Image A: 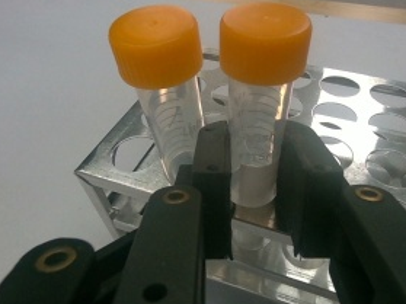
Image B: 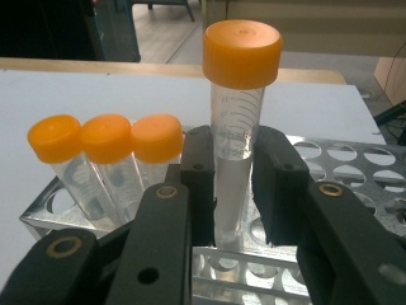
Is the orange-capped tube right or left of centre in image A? Right.
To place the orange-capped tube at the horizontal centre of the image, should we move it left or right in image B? Right.
